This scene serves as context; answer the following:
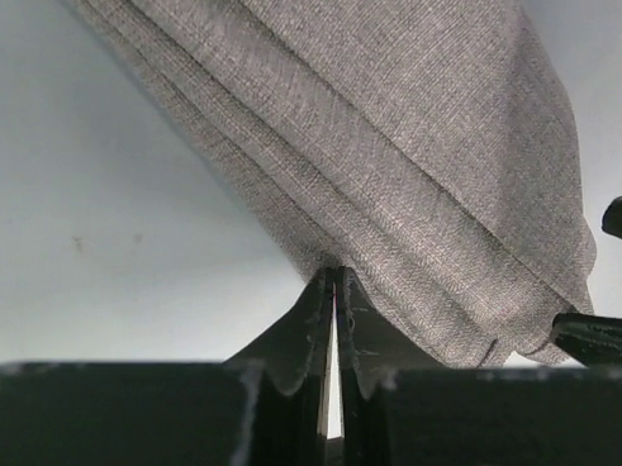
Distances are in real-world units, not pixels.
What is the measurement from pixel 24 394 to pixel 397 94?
0.11 metres

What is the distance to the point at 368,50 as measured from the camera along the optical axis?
4.84 inches

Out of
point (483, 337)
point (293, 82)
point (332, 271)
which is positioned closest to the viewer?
point (293, 82)

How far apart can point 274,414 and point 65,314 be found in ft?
0.38

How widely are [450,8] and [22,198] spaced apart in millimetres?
119

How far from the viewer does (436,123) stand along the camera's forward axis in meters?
0.13

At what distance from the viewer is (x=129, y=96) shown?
0.400 ft

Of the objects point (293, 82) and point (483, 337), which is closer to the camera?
point (293, 82)

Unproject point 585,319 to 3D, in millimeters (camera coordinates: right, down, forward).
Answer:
(74, 23, 128)

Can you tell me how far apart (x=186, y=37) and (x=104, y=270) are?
6.7cm

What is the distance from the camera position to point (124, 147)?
126 millimetres

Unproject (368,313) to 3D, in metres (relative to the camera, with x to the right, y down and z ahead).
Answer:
(0.012, 0.017, 0.104)

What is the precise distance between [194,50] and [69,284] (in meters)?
0.07

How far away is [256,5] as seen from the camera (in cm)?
11.1

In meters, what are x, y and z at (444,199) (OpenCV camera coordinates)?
(0.039, -0.010, 0.141)

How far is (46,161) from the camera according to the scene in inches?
4.78

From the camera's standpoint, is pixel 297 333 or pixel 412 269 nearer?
pixel 297 333

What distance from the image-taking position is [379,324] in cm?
9.8

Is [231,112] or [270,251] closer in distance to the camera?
[231,112]

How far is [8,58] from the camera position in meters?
0.11

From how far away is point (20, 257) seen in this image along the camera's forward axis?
0.421 feet

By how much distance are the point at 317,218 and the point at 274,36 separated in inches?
1.89

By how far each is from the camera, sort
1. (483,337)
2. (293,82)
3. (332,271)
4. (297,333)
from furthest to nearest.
1. (483,337)
2. (332,271)
3. (293,82)
4. (297,333)
